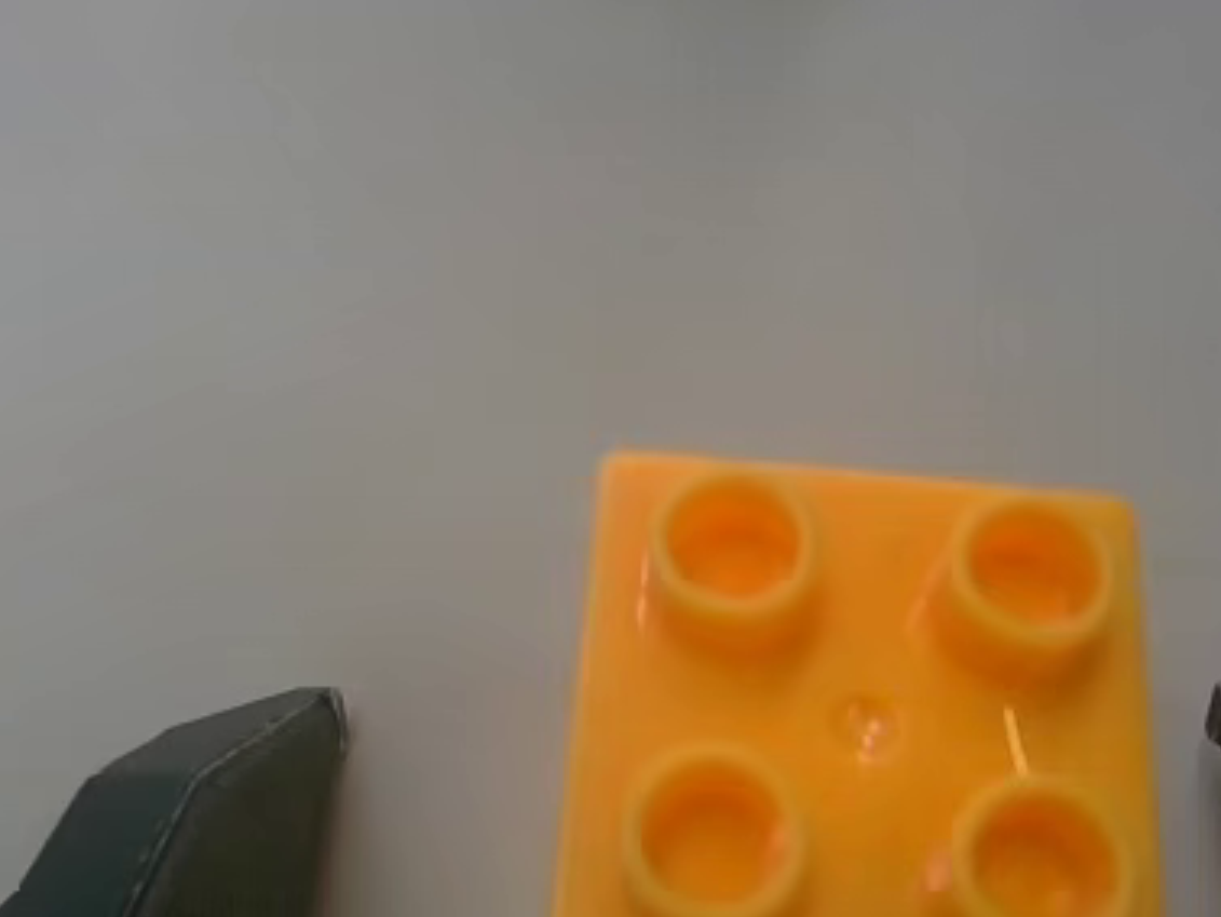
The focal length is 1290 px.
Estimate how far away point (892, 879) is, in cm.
7.6
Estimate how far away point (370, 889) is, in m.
0.097
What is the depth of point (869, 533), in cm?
8.4
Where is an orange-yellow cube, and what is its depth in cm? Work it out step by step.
Pixel: (866, 798)
Edge pixels: (569, 748), (1149, 803)
Size in pixels = sqrt((1149 - 569)^2 + (803 - 748)^2) = 583 px
Physical size: about 3.5 cm
Depth = focal length * physical size / size in pixels = 1290 * 3.5 / 583 = 7.7 cm
